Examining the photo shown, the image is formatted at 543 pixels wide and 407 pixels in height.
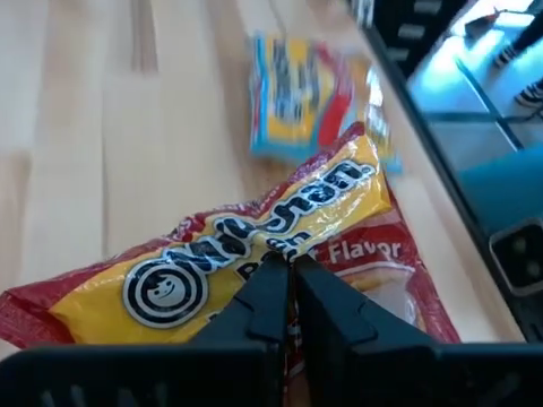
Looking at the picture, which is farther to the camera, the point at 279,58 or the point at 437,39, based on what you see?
the point at 437,39

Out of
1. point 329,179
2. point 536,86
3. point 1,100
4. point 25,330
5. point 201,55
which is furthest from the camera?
point 536,86

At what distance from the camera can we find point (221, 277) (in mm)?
109

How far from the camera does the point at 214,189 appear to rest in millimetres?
259

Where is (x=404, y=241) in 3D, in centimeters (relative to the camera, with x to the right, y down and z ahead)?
(4.1, 1.2, 11.6)

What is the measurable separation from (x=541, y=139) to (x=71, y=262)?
2296mm

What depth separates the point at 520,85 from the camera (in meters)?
2.19

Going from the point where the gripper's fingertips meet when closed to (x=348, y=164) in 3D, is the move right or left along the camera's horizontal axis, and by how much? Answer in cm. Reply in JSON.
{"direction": "right", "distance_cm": 2.1}

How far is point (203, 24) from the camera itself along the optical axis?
357 millimetres

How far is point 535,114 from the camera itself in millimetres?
2037

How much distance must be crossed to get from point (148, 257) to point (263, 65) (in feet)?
0.76

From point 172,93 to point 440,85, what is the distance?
78.67 inches

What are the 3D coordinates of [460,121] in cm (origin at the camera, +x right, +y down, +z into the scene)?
(92.2, -40.0, 182.7)

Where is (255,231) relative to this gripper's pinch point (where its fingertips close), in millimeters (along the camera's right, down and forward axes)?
(-10, -12, 1)

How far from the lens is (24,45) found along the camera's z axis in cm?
28.1

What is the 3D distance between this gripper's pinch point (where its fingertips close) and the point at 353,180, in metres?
0.04

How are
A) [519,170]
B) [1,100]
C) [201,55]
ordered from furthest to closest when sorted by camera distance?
[519,170] > [201,55] > [1,100]

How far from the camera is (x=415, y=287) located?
4.38 inches

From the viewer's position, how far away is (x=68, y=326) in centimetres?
9.9

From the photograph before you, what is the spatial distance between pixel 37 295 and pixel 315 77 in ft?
0.82

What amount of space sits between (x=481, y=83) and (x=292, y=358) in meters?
2.41

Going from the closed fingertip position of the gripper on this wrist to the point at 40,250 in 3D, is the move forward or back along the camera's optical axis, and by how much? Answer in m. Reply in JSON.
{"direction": "forward", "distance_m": 0.094}

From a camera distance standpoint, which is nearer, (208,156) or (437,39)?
(208,156)

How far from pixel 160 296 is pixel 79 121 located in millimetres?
204

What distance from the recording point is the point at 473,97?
1983 millimetres

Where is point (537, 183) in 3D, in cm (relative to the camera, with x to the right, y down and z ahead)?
(39.9, -3.0, 56.4)

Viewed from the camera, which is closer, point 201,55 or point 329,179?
point 329,179
